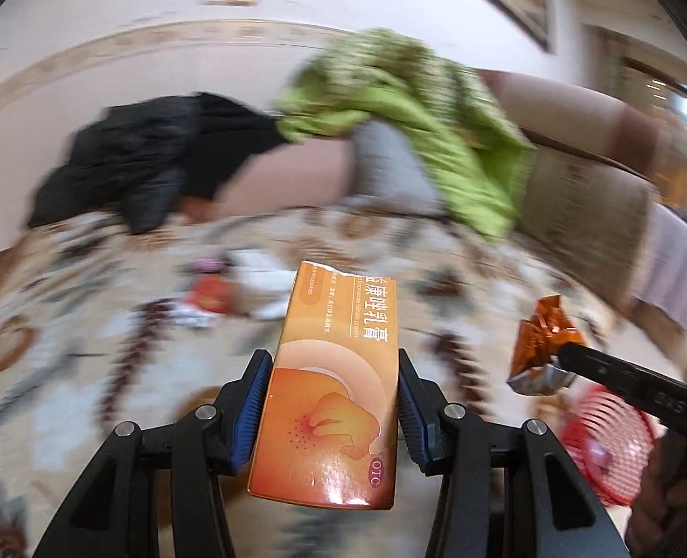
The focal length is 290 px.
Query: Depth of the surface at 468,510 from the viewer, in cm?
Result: 4.1
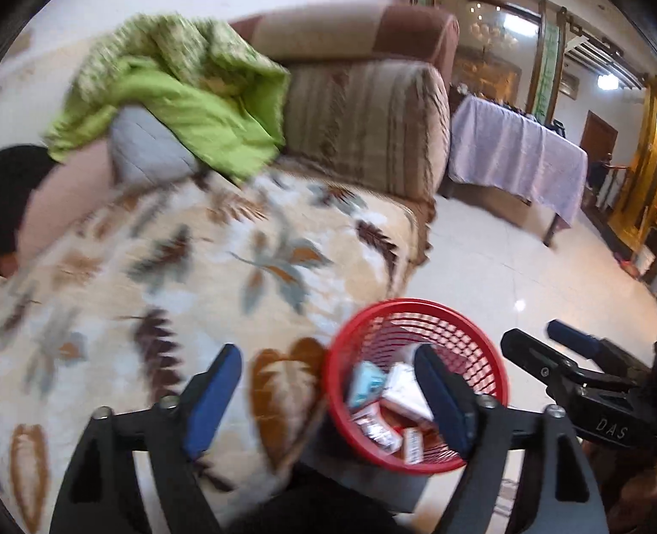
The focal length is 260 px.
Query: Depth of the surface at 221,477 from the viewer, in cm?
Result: 15.9
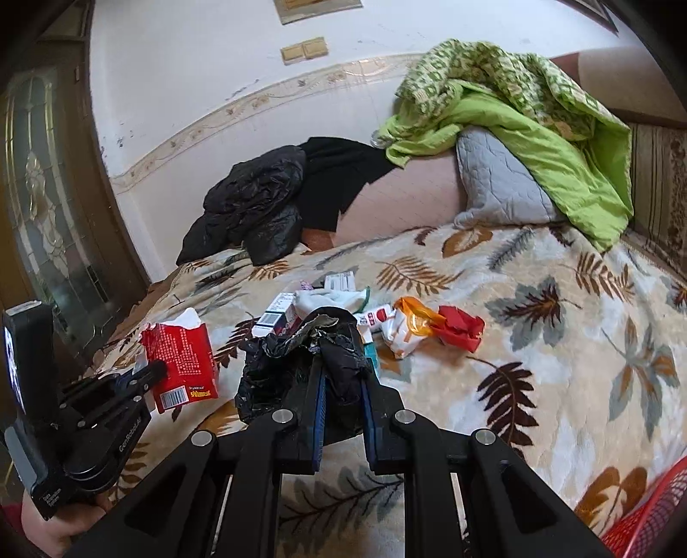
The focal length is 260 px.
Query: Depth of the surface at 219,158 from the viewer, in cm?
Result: 87.1
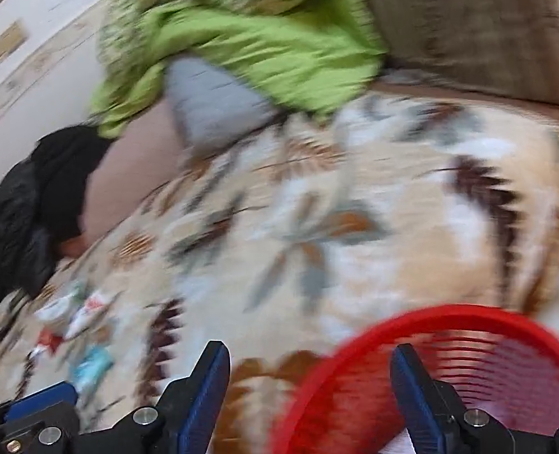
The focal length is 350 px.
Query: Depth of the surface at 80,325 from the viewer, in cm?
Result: 45.6
